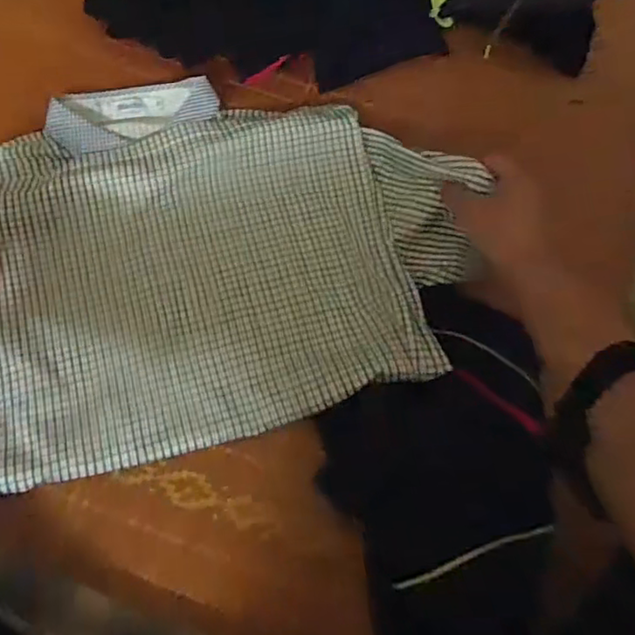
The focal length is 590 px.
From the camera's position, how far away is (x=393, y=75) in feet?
2.380

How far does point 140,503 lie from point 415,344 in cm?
28.2

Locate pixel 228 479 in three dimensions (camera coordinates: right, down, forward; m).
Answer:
(-0.088, 0.137, 0.569)

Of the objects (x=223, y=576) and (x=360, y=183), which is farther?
(x=360, y=183)

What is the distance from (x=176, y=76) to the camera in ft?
2.051

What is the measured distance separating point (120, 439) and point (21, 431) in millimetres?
88

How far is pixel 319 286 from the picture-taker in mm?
610

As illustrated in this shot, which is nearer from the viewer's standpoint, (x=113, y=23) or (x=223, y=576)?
(x=223, y=576)

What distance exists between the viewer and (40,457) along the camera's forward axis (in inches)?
20.78

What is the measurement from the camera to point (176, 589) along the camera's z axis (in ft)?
1.784

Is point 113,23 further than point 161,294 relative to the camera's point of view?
Yes

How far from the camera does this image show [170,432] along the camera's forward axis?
22.14 inches

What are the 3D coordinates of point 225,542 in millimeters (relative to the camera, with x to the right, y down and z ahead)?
(-88, 186, 561)

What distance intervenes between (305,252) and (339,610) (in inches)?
12.19

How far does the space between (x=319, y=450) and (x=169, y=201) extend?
279 mm

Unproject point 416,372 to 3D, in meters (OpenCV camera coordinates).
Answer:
(0.080, 0.040, 0.572)

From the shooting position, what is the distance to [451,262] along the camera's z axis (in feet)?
2.059

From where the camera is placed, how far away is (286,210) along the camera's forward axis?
0.624 m

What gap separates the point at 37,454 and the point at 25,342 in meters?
0.100

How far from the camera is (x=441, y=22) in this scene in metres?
0.694

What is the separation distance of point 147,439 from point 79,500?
73 millimetres
